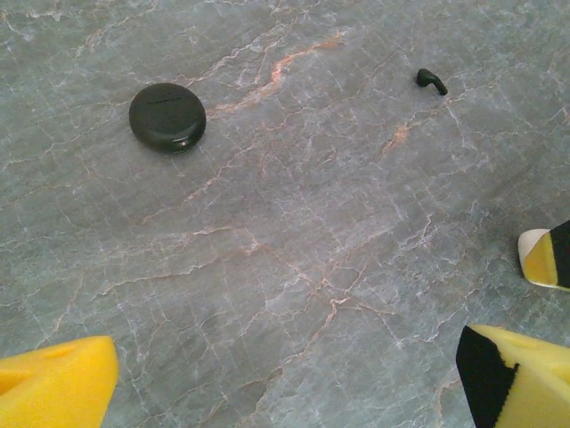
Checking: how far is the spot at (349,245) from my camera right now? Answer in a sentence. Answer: The distance between the lens and the spot at (349,245) is 252mm.
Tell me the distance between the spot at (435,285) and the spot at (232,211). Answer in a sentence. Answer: The distance separating the spot at (435,285) and the spot at (232,211) is roughly 159mm.
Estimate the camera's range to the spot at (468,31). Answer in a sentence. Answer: The camera is separated from the spot at (468,31) by 348mm.
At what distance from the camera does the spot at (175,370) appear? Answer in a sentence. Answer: From the lens, the spot at (175,370) is about 203mm away.
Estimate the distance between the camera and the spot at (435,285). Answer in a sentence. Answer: Judging by eye, the spot at (435,285) is 259mm from the camera.
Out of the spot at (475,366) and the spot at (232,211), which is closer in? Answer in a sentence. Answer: Between the spot at (475,366) and the spot at (232,211), the lens is nearest to the spot at (475,366).
